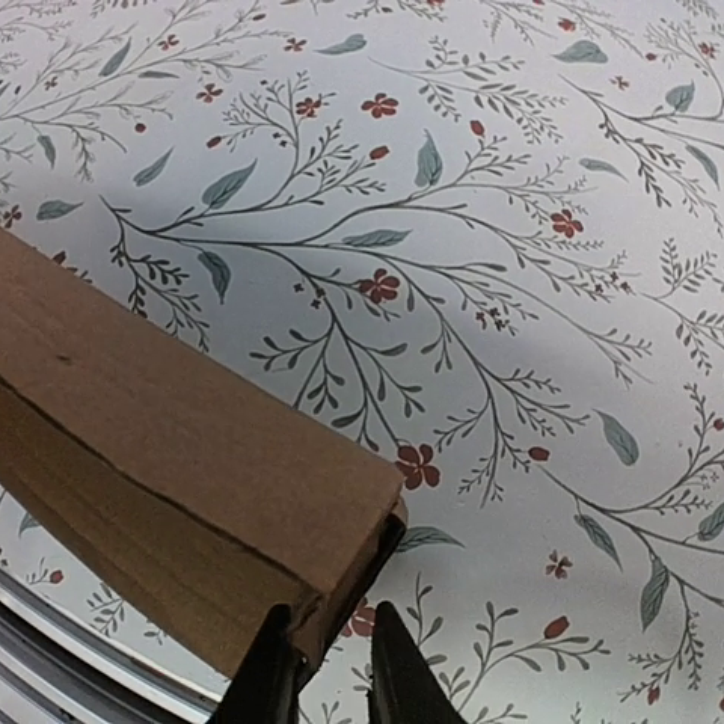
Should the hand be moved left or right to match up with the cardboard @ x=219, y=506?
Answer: Pretty sure it's left.
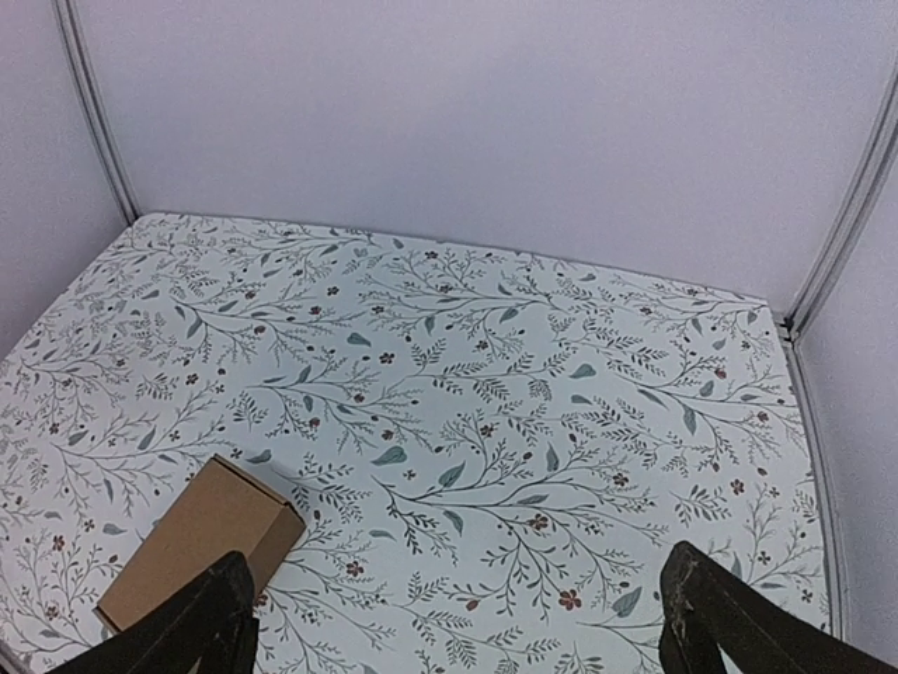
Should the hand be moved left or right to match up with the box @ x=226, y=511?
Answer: Pretty sure it's left.
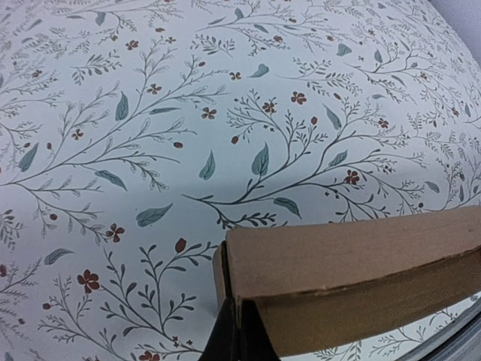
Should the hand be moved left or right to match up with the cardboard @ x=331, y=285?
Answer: Pretty sure it's right.
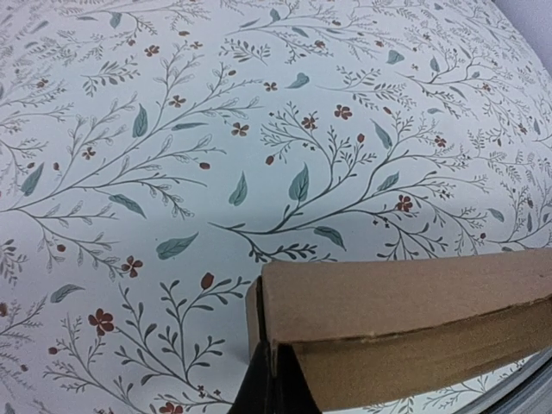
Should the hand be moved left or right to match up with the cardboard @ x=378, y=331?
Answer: Pretty sure it's right.
